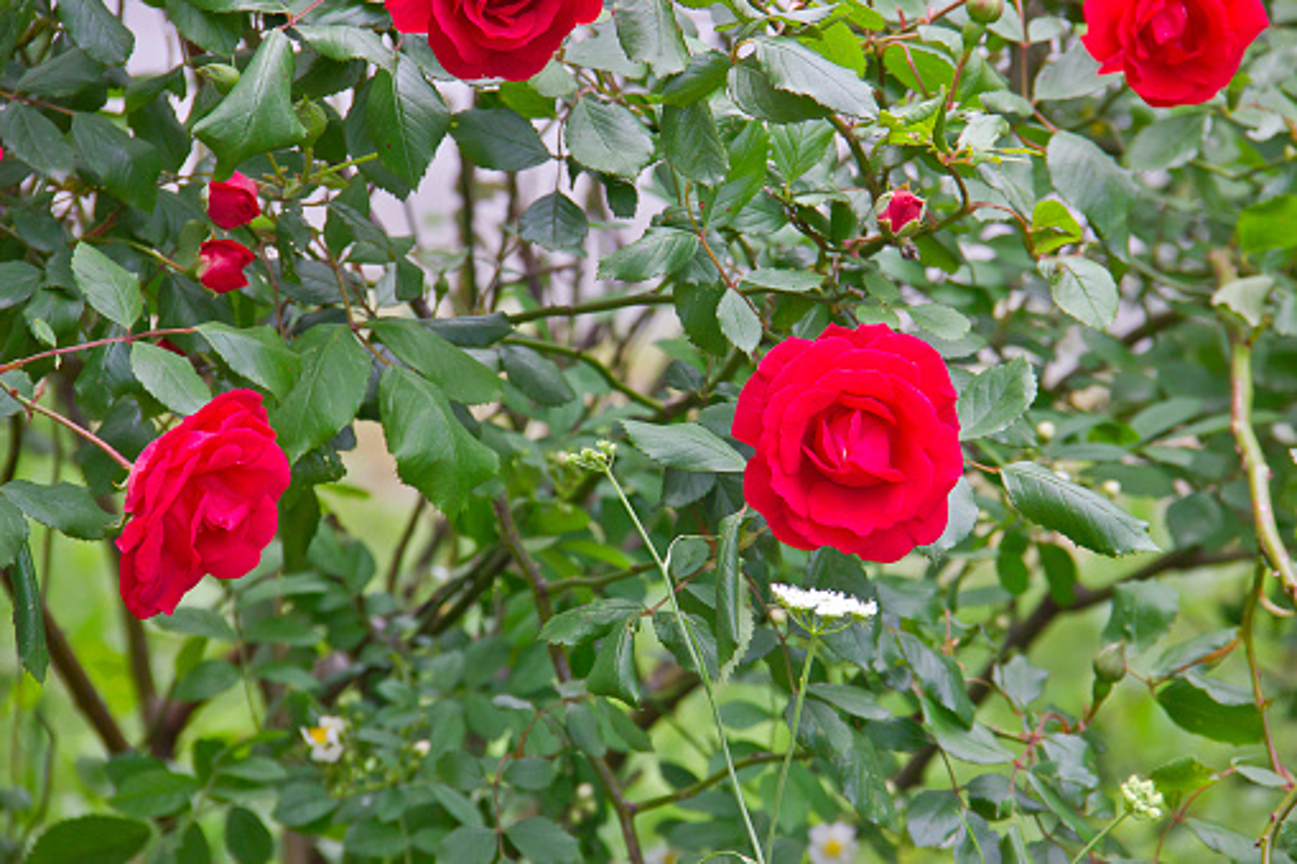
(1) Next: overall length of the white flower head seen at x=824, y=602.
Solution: around 3.8 cm
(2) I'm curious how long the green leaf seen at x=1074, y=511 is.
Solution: around 6.4 cm
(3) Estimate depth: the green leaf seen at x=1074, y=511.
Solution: around 64.9 cm
